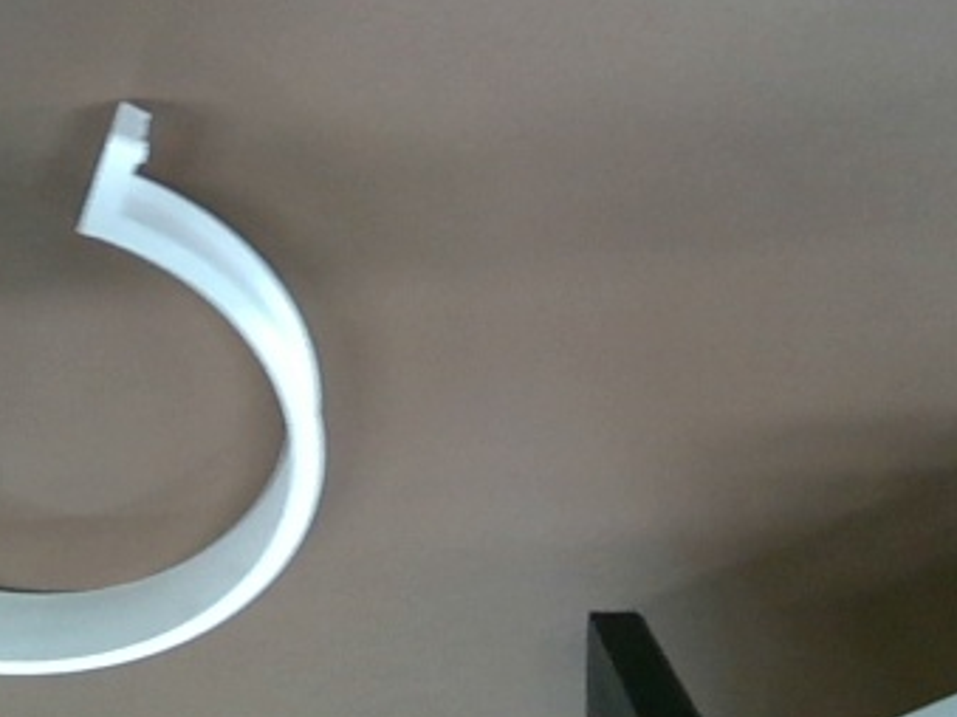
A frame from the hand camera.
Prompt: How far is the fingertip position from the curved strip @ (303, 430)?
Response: About 12.1cm.

